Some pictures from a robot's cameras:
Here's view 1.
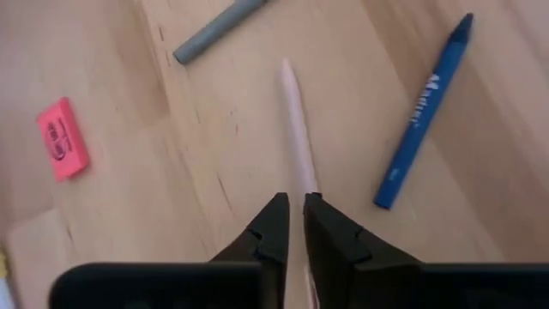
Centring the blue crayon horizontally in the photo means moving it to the left.
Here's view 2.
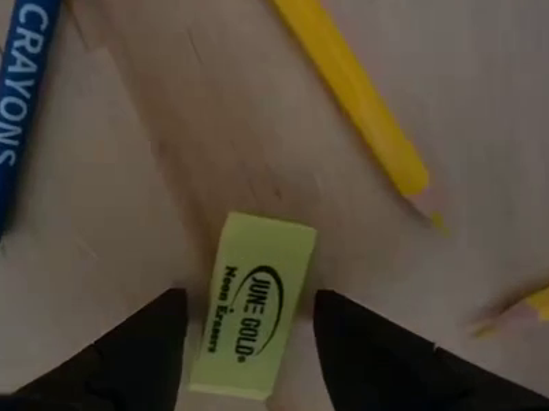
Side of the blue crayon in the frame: left.
